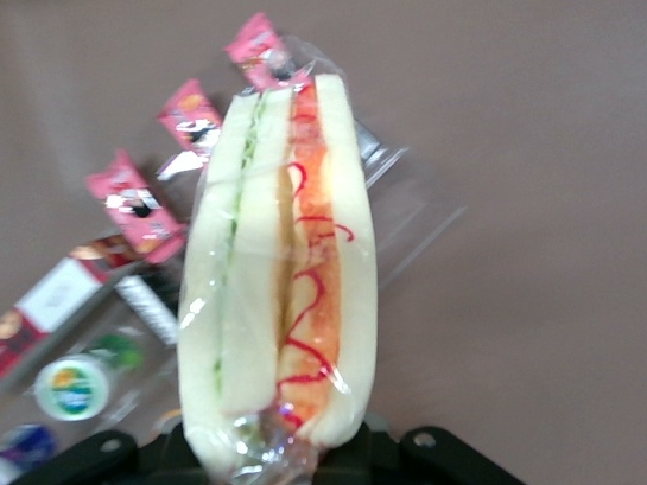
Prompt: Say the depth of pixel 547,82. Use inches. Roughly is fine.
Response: The camera is 21 in from pixel 547,82.

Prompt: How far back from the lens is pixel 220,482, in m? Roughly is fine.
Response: 0.10 m.

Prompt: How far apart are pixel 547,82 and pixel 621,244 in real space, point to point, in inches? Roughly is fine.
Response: 8 in

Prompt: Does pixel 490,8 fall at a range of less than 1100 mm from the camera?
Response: Yes

